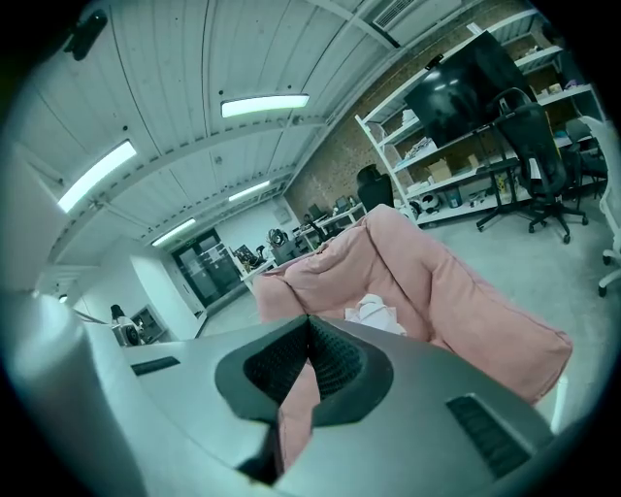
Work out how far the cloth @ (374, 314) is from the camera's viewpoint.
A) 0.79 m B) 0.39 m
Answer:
B)
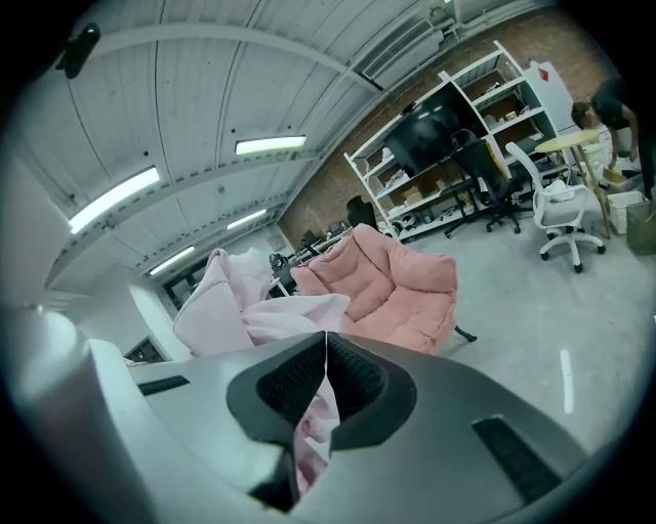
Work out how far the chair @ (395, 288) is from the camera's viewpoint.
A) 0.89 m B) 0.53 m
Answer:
A)
